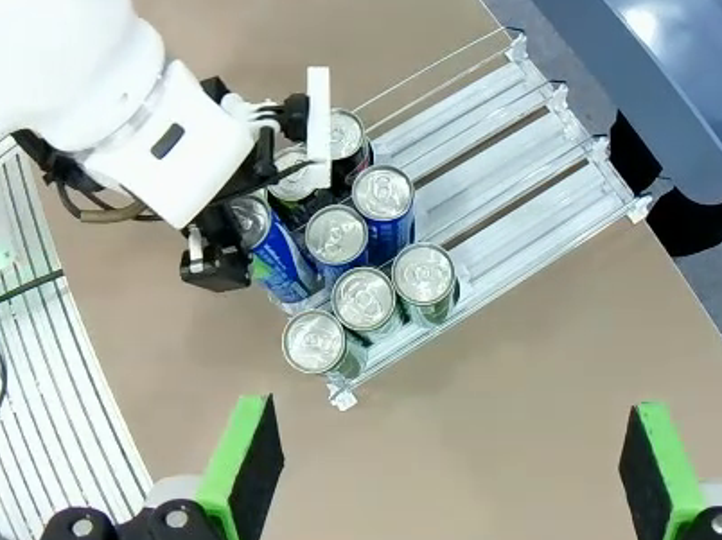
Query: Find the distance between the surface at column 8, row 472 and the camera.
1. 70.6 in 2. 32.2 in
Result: 2. 32.2 in
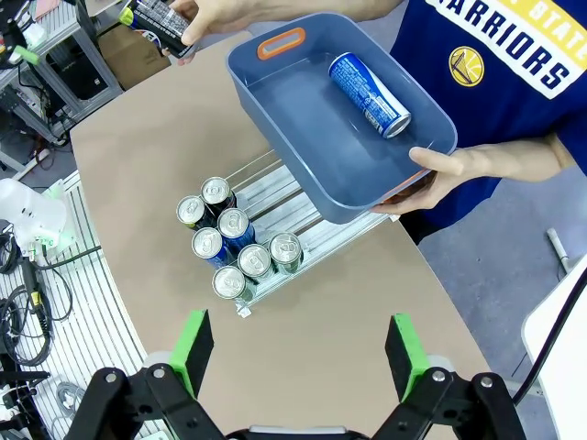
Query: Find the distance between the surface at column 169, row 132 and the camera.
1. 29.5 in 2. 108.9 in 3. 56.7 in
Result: 1. 29.5 in
